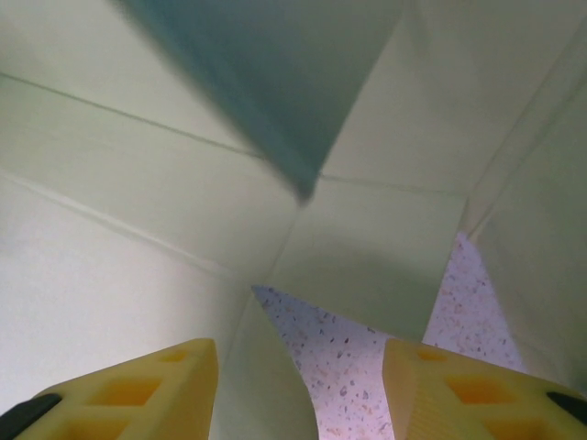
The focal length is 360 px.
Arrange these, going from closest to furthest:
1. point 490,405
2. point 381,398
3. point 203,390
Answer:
point 490,405 → point 203,390 → point 381,398

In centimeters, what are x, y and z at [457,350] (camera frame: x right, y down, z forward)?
(7.3, 5.7, 16.1)

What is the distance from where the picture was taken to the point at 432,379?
6.8cm

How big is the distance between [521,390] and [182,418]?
63 mm

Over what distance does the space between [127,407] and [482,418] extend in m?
0.059

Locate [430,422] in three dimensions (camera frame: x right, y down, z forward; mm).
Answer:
(25, 36, 64)

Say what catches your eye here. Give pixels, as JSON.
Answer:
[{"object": "paper box", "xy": [119, 202]}]

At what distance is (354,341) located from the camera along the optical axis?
0.543ft

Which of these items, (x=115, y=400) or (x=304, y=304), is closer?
(x=115, y=400)

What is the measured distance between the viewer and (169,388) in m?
0.067

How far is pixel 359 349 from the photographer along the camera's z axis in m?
0.165

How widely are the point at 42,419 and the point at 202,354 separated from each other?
0.102 feet

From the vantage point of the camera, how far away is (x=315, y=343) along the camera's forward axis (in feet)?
0.547

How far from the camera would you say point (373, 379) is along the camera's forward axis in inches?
6.37

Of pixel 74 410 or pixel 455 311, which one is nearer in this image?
pixel 74 410

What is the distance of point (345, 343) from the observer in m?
0.166

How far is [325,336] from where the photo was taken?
0.547ft

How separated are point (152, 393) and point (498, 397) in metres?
0.065
